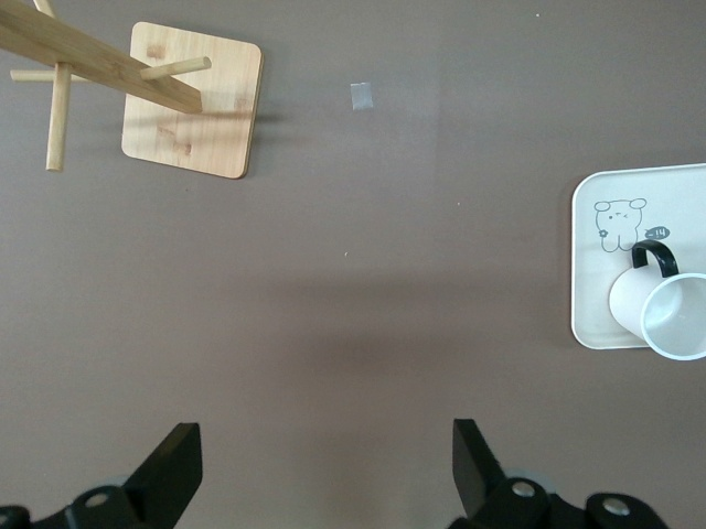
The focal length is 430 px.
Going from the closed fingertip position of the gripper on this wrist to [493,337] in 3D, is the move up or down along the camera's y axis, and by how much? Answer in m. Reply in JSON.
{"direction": "down", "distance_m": 0.026}

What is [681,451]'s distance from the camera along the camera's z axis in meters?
0.558

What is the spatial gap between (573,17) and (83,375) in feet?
2.575

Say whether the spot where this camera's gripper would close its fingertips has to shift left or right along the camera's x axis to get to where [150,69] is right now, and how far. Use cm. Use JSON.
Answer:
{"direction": "left", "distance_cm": 17.7}

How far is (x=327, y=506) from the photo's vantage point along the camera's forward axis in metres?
0.616

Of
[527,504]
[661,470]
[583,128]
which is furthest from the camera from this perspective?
[661,470]

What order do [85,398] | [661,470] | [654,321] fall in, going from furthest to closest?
[85,398] > [661,470] > [654,321]

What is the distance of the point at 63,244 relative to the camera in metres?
0.577

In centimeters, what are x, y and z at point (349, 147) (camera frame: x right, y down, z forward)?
(-0.9, -15.0, 52.4)

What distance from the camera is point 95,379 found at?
0.610 metres

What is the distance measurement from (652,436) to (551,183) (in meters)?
0.363

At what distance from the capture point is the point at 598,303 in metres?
0.531

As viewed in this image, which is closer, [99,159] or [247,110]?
[247,110]

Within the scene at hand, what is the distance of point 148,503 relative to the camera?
11.4 centimetres

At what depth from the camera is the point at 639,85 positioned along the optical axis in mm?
485

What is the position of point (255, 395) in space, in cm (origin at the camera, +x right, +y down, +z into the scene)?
(-14.1, 17.5, 59.4)

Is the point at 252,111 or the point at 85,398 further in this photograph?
the point at 85,398

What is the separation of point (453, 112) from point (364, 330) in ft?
0.958

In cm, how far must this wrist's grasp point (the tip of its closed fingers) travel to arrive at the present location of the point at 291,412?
45.8

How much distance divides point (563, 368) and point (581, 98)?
33.3 centimetres

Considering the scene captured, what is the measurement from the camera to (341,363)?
575mm

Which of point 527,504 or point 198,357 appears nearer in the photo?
point 527,504

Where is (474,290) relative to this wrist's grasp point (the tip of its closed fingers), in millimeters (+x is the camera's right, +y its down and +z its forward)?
(161, -35, 379)

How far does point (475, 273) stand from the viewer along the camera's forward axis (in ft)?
1.769

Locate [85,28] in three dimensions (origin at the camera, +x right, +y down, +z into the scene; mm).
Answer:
(-335, -298, 524)

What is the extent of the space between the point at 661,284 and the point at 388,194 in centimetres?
31.0

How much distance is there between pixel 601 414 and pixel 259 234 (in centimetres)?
50.7
